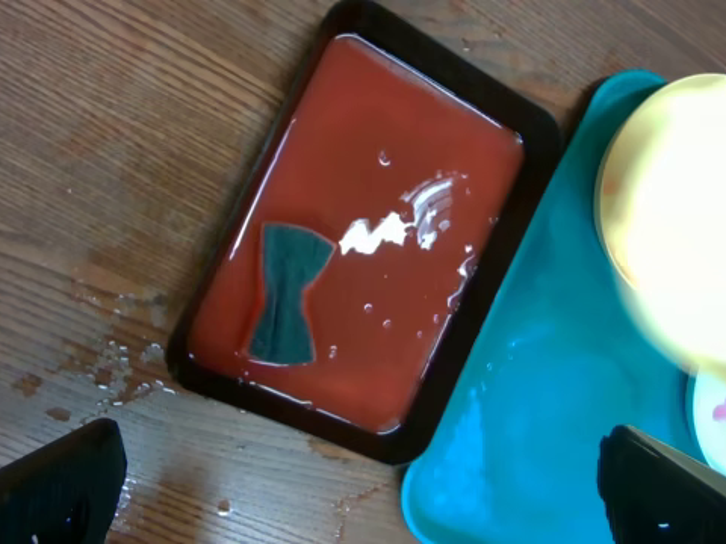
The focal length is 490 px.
What's the z-distance of pixel (x=551, y=503) from the camera in cm? Just the number. Answer: 41.1
Using depth, how far is pixel (x=383, y=49) from pixel (x=59, y=354) in cm? Just the number. Answer: 30.0
If I'm looking through this camera, how far away is pixel (x=383, y=49) in cm? Just the number. Answer: 34.5
How far does the camera sit from pixel (x=383, y=366) in cm? Just the number. Answer: 36.6
How far does the camera sit from pixel (x=445, y=259) in cm? Just the number. Answer: 37.1
Work out how far pixel (x=527, y=227) is from the camera's viewpoint. In cm, please. Just the number. Answer: 36.1
the camera and pixel (x=59, y=354) more than 20 cm apart? Write 1 for yes and 0 for no. Answer: 1
